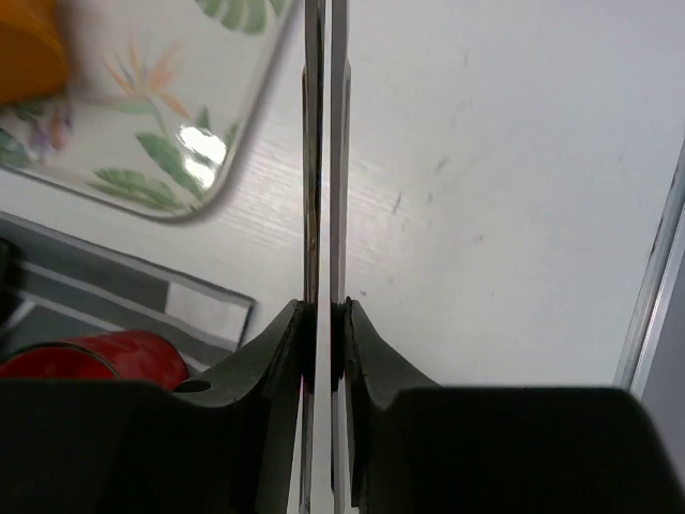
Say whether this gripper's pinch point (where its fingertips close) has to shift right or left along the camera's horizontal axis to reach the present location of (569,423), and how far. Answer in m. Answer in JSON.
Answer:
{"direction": "right", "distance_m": 0.024}

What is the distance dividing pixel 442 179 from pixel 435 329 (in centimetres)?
10.9

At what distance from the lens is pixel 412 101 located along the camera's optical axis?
308 mm

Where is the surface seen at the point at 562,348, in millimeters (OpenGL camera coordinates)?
(159, -62, -302)

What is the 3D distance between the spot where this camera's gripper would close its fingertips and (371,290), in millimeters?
156

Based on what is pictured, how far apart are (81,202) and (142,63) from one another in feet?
0.364

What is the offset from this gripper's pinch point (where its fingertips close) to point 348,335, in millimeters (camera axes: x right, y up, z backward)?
(8, -2, 40)

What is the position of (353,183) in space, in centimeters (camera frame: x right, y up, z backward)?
(0.8, 5.8, -30.5)

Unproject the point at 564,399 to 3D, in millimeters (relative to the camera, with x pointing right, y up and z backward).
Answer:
(18, -11, -33)

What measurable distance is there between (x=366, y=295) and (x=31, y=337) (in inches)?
9.52

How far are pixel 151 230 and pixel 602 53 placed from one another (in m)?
0.359

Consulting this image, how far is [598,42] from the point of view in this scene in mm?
310

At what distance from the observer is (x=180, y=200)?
0.301 metres

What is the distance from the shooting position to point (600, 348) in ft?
0.991

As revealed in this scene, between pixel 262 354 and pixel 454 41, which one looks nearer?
pixel 262 354

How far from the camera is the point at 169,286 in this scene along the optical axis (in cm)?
28.9

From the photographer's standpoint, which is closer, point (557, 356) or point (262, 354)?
point (262, 354)

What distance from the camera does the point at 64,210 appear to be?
0.303 m

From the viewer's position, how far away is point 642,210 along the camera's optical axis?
30.6 cm

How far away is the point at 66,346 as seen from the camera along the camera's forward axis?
21.4 centimetres

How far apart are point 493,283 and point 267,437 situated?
265mm

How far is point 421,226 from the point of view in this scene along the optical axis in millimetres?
304

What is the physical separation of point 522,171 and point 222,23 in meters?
0.246

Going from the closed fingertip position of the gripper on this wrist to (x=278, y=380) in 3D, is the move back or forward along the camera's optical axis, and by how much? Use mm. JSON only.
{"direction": "back", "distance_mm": 68}
